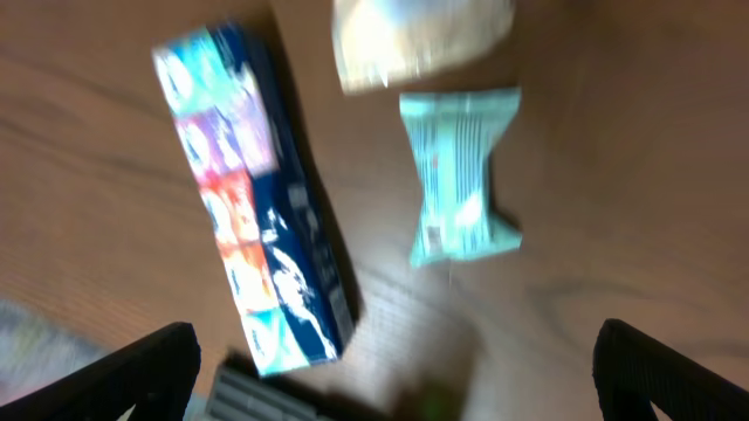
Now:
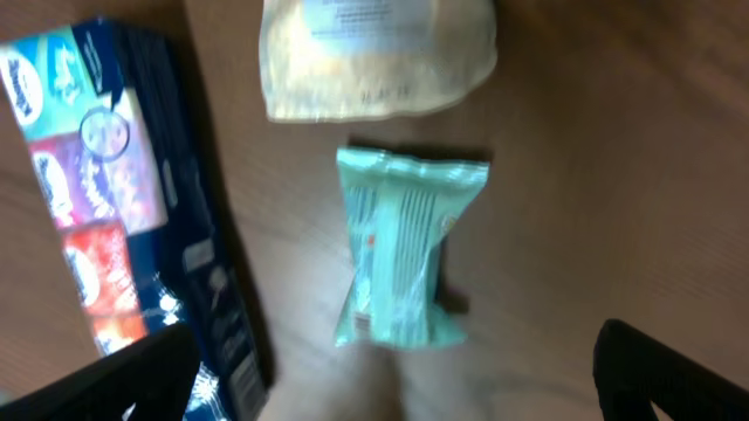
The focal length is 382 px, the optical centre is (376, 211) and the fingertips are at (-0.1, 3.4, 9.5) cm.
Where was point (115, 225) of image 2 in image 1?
[241, 171]
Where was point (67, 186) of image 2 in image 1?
[207, 146]
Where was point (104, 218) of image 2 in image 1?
[234, 167]
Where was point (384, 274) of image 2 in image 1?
[448, 188]
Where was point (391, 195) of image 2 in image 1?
[446, 123]
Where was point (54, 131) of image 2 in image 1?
[197, 108]
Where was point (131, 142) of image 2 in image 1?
[252, 106]
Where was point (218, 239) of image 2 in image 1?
[309, 192]
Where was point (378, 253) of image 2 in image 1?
[441, 171]
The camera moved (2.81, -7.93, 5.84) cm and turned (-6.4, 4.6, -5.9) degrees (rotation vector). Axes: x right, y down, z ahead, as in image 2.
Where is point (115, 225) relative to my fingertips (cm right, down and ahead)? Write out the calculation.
In image 1: (241, 171)
Lens distortion: small
With the camera's turn undone = (241, 171) rotated by (6.4, -4.6, 5.9) degrees = (210, 109)
Disparity in y = 109 - 225 = -116 px
Pixels from centre = 109 - 211 = -102 px
Depth = (focal length * move down - pixels from centre * move ahead) / disparity = (382 * (-7.93) - (-102) * 5.84) / (-116) = (-3029.26 - (-595.68)) / (-116) = -2433.58 / (-116) = 21.0 cm
Right of the camera: about -14.6 cm
Down from the camera: about 0.8 cm
Offset = (right, down, depth) - fingertips = (-14.6, 0.8, 21.0) - (-0.1, 3.4, 9.5) = (-14.5, -2.6, 11.5) cm
Between the fingers? no
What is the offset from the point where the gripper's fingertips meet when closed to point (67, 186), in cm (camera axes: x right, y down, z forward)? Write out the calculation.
In image 1: (207, 146)
Lens distortion: small
With the camera's turn undone = (207, 146) rotated by (6.4, -4.6, 5.9) degrees = (174, 77)
Disparity in y = 77 - 186 = -109 px
Pixels from centre = 77 - 211 = -134 px
Depth = (focal length * move down - pixels from centre * move ahead) / disparity = (382 * (-7.93) - (-134) * 5.84) / (-109) = (-3029.26 - (-782.56)) / (-109) = -2246.7 / (-109) = 20.6 cm
Right of the camera: about -17.0 cm
Down from the camera: about -1.4 cm
Offset = (right, down, depth) - fingertips = (-17.0, -1.4, 20.6) - (-0.1, 3.4, 9.5) = (-16.9, -4.8, 11.1) cm
Between the fingers? no
